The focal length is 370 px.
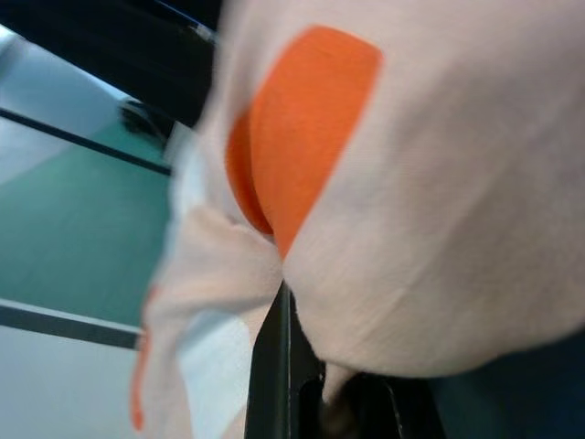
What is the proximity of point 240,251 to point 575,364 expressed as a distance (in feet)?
0.295

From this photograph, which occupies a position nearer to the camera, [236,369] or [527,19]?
[527,19]

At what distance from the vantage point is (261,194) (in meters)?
0.078

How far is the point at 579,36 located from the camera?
0.063 m

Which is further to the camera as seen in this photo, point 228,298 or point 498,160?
point 228,298

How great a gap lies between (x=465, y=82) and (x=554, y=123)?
0.061 feet

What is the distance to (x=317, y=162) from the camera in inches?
2.34

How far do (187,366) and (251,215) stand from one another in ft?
0.193

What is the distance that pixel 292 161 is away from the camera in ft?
0.208

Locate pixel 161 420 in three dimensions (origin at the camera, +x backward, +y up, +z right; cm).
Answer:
(-12.0, -6.7, -4.3)

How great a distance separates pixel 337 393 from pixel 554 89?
0.066 m

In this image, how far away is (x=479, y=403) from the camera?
0.088 meters

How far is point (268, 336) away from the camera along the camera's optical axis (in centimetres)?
7.6

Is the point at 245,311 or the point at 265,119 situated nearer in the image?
the point at 265,119

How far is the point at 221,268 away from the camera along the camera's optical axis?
0.116 metres

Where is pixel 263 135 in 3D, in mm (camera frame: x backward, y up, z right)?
(-73, 16, -6)

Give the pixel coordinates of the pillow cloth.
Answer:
[440, 228]

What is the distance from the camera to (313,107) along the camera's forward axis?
61mm
